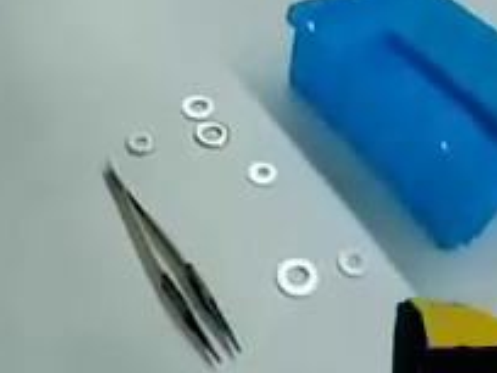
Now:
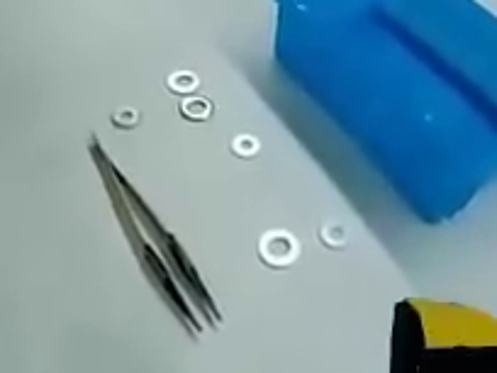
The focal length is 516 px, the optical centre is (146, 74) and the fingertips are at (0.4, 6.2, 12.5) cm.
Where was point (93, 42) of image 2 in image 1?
[105, 65]
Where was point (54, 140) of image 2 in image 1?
[66, 165]
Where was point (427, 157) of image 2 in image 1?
[443, 183]
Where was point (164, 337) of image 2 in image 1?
[179, 364]
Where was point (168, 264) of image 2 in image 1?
[186, 294]
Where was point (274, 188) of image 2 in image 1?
[291, 217]
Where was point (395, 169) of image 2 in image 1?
[412, 196]
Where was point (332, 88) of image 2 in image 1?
[347, 115]
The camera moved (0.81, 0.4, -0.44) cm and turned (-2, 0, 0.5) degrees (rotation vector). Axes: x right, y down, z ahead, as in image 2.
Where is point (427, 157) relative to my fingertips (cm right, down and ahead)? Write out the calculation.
In image 1: (443, 183)
Lens distortion: too large to triangulate
Estimated depth ≈ 21.3 cm
Right of the camera ≈ 13.1 cm
Down from the camera ≈ 3.8 cm
Offset = (right, down, depth) − fingertips = (13.1, 3.8, 21.3) − (0.4, 6.2, 12.5) = (12.7, -2.4, 8.8) cm
Between the fingers? no
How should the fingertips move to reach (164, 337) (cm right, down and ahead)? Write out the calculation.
In image 1: (179, 364)
Lens distortion: too large to triangulate
Estimated depth ≈ 19.5 cm
Right of the camera ≈ 0.7 cm
Down from the camera ≈ 10.9 cm
Offset = (right, down, depth) − fingertips = (0.7, 10.9, 19.5) − (0.4, 6.2, 12.5) = (0.3, 4.7, 7.0) cm
Between the fingers? no
